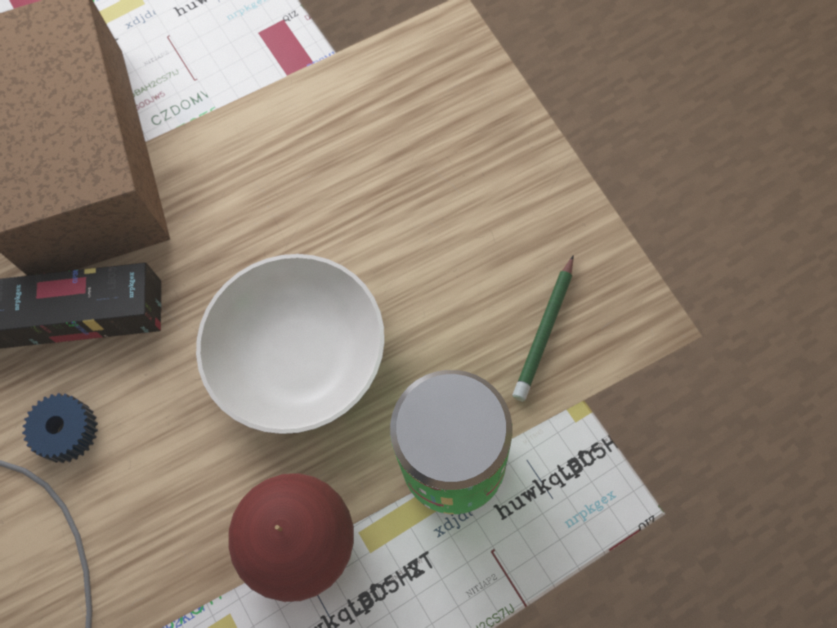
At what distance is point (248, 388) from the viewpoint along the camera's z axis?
0.65m

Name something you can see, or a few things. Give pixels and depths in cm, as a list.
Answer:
- gear (49, 425): 64.5 cm
- pen (543, 332): 65.5 cm

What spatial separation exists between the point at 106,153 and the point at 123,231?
0.06m

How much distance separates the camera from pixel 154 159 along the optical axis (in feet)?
2.42

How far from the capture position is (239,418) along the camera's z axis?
619mm

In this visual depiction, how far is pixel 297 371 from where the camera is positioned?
2.167 ft

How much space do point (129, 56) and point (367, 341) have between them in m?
0.35

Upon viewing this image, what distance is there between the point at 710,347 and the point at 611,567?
37.8cm

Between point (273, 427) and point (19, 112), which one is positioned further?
point (19, 112)

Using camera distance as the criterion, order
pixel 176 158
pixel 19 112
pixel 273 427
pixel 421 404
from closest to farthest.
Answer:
1. pixel 421 404
2. pixel 273 427
3. pixel 19 112
4. pixel 176 158

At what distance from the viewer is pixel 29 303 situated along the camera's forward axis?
655mm

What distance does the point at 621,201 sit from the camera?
4.891 ft

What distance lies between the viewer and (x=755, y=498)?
1.31 m

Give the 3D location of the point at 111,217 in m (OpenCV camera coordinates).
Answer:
(-0.227, -0.071, 0.654)

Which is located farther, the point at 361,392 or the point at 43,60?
the point at 43,60

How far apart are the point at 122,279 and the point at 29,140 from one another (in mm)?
122

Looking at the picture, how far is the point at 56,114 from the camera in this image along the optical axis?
66.0cm

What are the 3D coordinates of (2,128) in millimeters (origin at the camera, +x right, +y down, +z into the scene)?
(-309, -137, 658)
